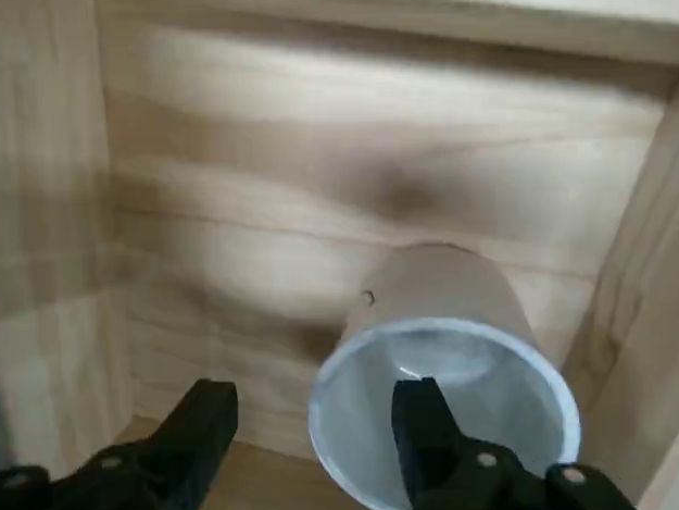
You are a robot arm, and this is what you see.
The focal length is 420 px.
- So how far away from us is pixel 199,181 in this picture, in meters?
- ~0.228m
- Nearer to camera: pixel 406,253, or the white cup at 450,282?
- the white cup at 450,282
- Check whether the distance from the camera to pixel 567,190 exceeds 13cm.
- yes
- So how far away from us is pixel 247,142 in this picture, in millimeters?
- ~215mm
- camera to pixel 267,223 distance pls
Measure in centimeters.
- ~22.9cm
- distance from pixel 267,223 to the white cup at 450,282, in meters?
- ~0.108m
